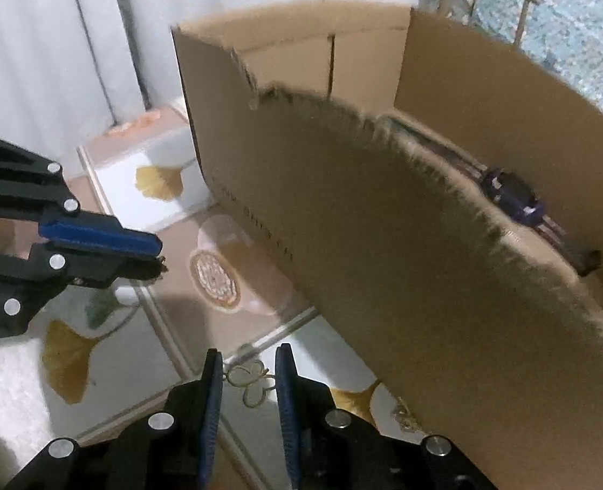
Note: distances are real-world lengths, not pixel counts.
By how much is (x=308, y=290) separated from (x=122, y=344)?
0.104 meters

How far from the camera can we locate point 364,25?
218 mm

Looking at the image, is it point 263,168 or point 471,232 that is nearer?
point 471,232

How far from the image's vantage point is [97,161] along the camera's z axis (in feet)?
0.816

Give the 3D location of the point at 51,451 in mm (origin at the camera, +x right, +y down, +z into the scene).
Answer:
(-60, 51, 52)

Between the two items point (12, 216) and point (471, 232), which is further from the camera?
point (12, 216)

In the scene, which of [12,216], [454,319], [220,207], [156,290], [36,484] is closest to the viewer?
[36,484]

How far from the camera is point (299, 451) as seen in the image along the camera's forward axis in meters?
0.069

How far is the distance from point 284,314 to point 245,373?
38 mm

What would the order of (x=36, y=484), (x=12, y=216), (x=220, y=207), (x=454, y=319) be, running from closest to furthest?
(x=36, y=484)
(x=454, y=319)
(x=12, y=216)
(x=220, y=207)

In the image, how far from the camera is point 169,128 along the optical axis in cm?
27.9

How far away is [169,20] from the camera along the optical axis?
0.894 metres

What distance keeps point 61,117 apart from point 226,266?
114.4 cm

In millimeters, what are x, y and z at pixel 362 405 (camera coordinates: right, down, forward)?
(32, 76, 146)

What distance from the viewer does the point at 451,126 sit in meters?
0.278

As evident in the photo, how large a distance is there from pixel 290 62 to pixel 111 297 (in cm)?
18.7

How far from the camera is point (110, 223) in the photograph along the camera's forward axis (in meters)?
0.143

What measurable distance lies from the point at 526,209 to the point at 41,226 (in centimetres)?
31.9

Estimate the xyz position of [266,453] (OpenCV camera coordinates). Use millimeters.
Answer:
(-13, 93, 128)

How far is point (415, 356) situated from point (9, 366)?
220 millimetres

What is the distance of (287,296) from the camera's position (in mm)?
180

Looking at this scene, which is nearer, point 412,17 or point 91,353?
point 91,353

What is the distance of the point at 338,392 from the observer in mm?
149
